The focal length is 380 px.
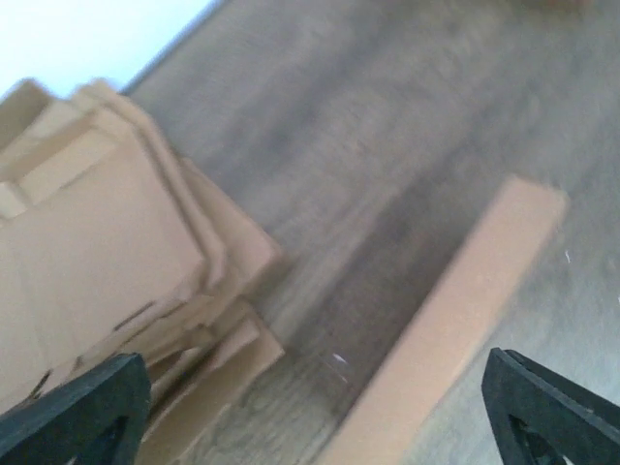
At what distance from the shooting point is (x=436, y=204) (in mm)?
359

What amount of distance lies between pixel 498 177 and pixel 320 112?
0.200 m

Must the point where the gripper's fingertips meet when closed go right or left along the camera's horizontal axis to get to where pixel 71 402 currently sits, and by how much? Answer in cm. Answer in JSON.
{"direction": "left", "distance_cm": 4.4}

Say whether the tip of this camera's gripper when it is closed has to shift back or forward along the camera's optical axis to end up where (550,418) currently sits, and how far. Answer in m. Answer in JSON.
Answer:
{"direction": "back", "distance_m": 0.026}

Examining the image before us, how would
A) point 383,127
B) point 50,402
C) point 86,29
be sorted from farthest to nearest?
point 86,29
point 383,127
point 50,402

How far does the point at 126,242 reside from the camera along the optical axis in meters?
0.398

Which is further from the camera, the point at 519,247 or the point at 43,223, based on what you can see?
the point at 43,223

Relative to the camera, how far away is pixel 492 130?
373mm

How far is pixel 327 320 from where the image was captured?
34.4cm

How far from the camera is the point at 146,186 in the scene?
1.346 feet

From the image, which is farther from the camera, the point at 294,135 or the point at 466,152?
the point at 294,135

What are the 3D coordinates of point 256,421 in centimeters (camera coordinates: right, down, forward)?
(-5.0, 16.1, 32.6)

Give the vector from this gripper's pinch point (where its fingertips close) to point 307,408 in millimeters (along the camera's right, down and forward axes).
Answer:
(-6, 112, 226)

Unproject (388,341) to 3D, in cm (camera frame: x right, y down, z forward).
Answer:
(6.4, 9.1, 32.6)

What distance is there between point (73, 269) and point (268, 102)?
28.6cm

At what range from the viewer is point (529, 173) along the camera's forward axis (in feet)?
1.148

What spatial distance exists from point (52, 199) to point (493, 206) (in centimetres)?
46.9

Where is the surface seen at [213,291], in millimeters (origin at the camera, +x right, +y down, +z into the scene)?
(-92, 51, 348)

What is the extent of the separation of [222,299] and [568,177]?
13.14 inches

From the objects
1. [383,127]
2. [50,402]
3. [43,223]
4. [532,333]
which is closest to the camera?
[50,402]

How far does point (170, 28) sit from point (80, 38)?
12.3 centimetres

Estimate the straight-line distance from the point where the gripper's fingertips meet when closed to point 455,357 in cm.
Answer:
11.8

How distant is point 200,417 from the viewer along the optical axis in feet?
1.005

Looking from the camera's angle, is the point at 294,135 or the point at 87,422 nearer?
the point at 87,422

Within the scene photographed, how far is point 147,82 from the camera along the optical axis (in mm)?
510

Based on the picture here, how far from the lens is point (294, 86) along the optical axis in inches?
17.67

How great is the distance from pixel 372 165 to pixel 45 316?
1.220ft
